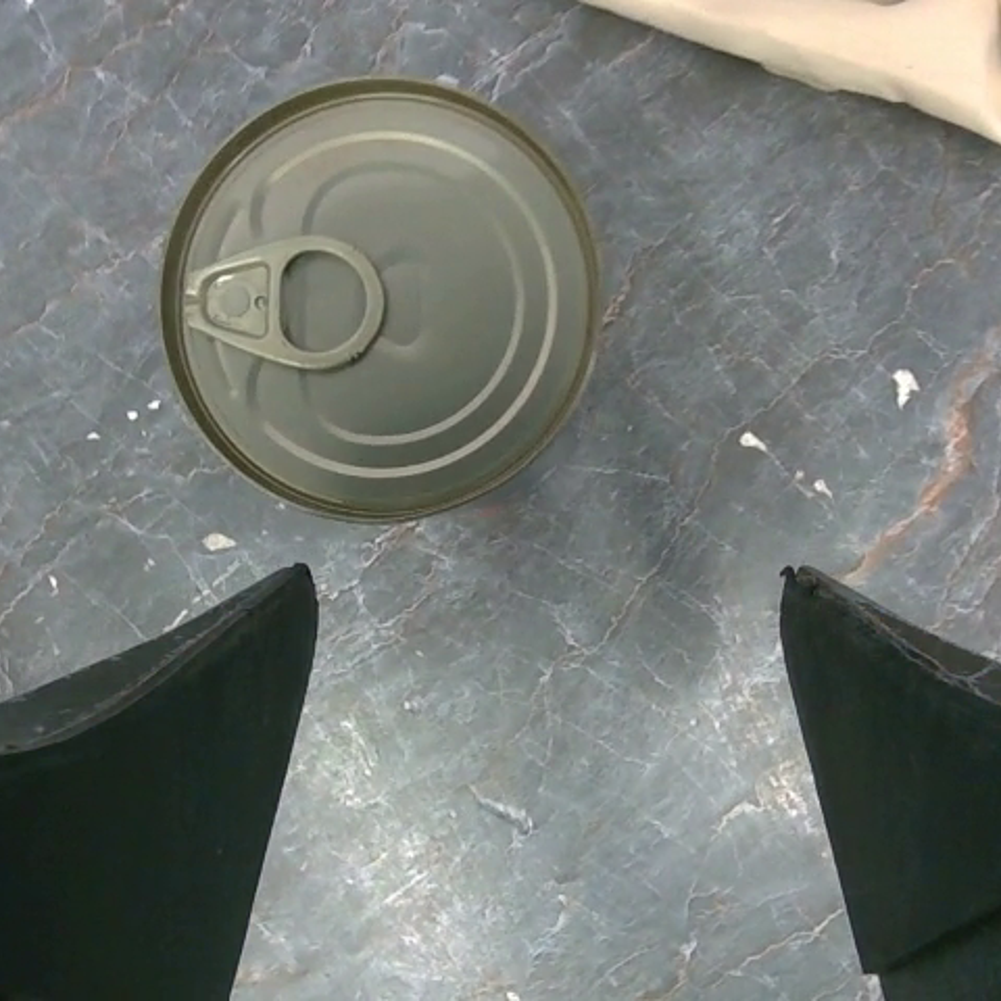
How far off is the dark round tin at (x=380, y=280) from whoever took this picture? approximately 0.138 m
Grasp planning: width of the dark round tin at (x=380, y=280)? approximately 0.073 m
